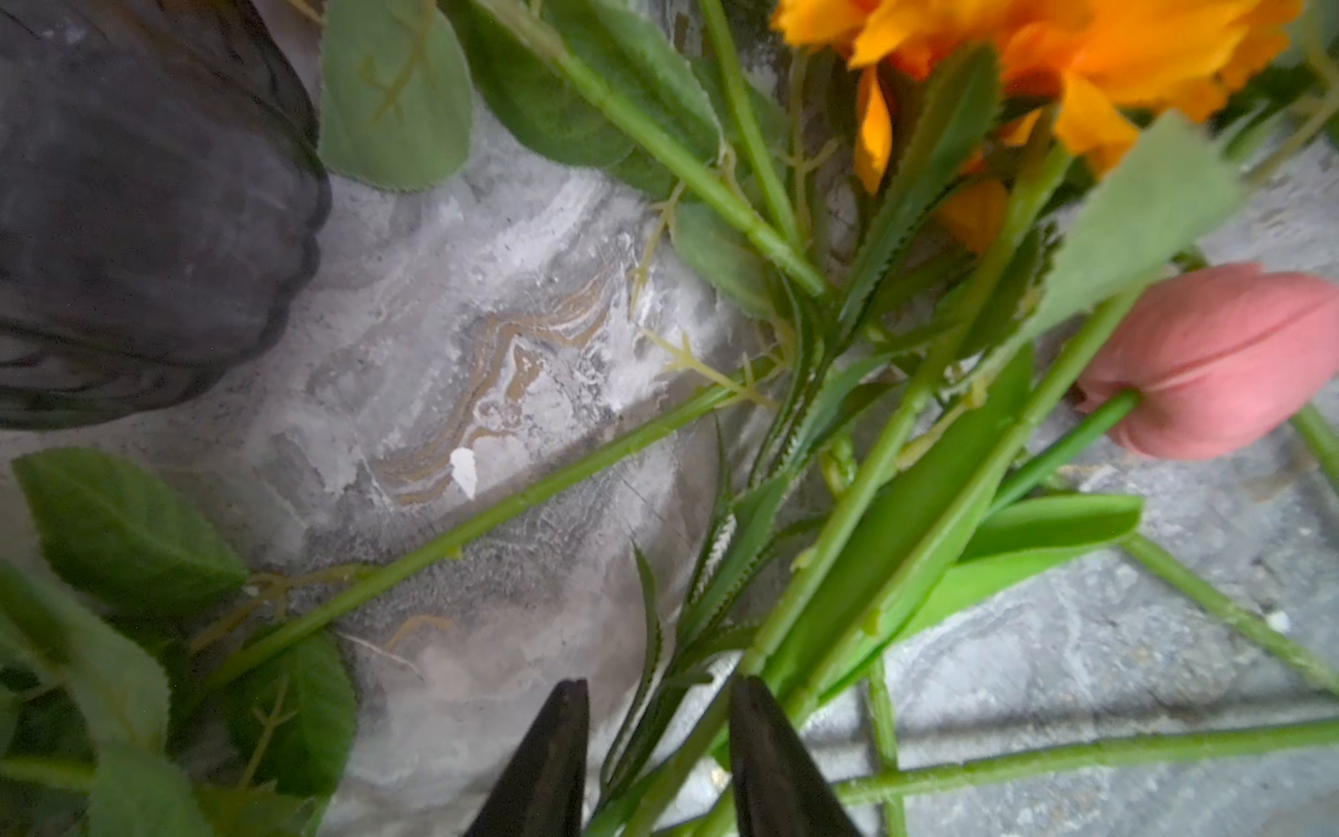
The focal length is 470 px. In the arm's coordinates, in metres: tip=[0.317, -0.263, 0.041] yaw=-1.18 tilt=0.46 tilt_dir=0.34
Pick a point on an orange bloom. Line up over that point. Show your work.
Orange bloom: at (1155, 56)
Where the gripper would land: (655, 635)
Error right in the picture ≈ 0.061 m
Error up in the picture ≈ 0.094 m
Picture right, in the arm's axes = (cos(yaw), sin(yaw)) = (cos(-1.18), sin(-1.18)) = (0.381, -0.925)
Picture up, in the arm's axes = (-sin(yaw), cos(yaw)) = (0.925, 0.381)
Move = error right · picture right + error up · picture up = 0.061 · (0.381, -0.925) + 0.094 · (0.925, 0.381) = (0.110, -0.021) m
New position = tip + move = (0.317, -0.263) + (0.110, -0.021) = (0.427, -0.284) m
Length of the move = √(0.110² + (-0.021)²) = 0.112 m
Already lined up (within 0.02 m)? 0.112 ≥ 0.02, so no
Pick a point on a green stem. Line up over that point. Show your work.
Green stem: at (1164, 562)
Where the gripper would land: (655, 635)
Error right in the picture ≈ 0.134 m
Error up in the picture ≈ 0.016 m
Picture right, in the arm's axes = (cos(yaw), sin(yaw)) = (cos(-1.18), sin(-1.18)) = (0.381, -0.925)
Picture up, in the arm's axes = (-sin(yaw), cos(yaw)) = (0.925, 0.381)
Move = error right · picture right + error up · picture up = 0.134 · (0.381, -0.925) + 0.016 · (0.925, 0.381) = (0.066, -0.118) m
New position = tip + move = (0.317, -0.263) + (0.066, -0.118) = (0.383, -0.381) m
Length of the move = √(0.066² + (-0.118)²) = 0.135 m
Already lined up (within 0.02 m)? 0.135 ≥ 0.02, so no
